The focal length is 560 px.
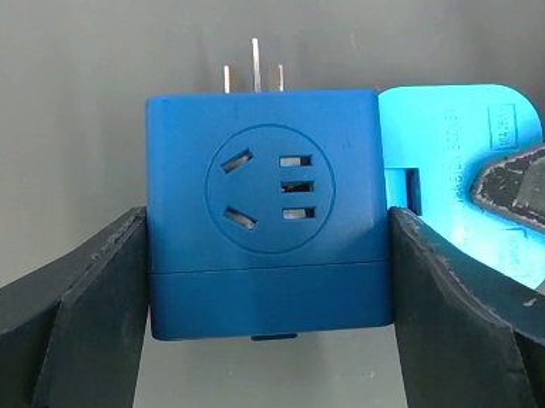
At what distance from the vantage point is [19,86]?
0.190 meters

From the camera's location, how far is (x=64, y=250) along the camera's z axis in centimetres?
18.6

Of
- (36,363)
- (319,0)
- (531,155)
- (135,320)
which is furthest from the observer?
(319,0)

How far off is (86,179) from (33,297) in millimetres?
106

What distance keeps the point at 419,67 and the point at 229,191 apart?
0.107 meters

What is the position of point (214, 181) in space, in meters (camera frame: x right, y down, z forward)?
(-0.014, -0.006, 0.132)

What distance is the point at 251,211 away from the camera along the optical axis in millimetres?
132

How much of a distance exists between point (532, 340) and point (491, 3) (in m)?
0.178

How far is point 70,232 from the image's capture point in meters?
0.187

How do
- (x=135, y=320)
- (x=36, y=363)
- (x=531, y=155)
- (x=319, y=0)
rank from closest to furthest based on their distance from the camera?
(x=36, y=363) < (x=135, y=320) < (x=531, y=155) < (x=319, y=0)

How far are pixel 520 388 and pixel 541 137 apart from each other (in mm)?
116

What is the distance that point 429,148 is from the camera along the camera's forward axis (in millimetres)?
163

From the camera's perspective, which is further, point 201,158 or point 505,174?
point 505,174

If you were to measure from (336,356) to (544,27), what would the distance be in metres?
0.146

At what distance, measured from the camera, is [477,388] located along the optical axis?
0.085m

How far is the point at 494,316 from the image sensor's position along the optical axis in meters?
0.081

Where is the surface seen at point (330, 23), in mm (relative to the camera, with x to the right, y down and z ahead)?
(22, -67, 202)

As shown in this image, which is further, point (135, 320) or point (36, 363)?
point (135, 320)

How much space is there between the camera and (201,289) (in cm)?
13.1

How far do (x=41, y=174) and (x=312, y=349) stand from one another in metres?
0.109

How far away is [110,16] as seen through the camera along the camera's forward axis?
0.195m

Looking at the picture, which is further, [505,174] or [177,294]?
[505,174]

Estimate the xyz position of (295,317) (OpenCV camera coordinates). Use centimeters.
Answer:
(0.5, 2.6, 13.2)
